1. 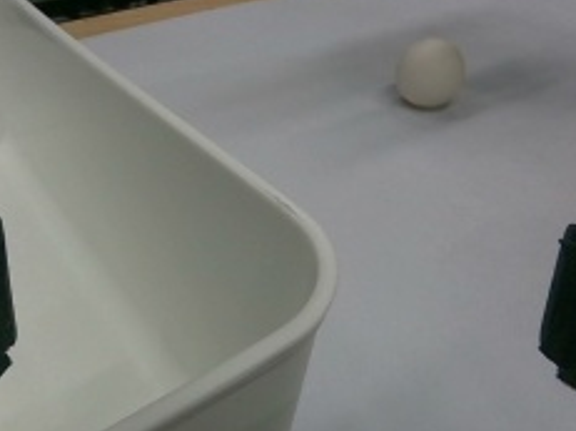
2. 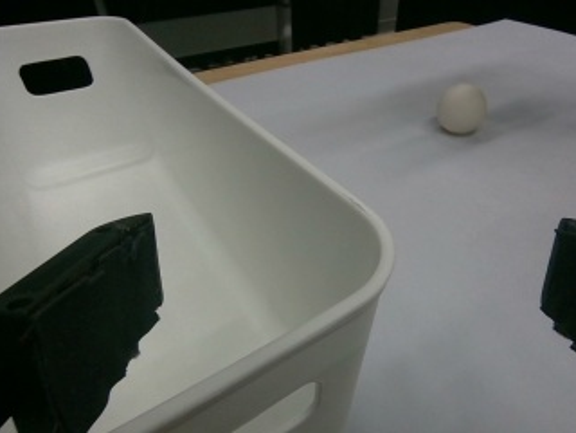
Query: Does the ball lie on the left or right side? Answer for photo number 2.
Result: right
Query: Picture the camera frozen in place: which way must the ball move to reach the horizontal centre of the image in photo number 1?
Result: left
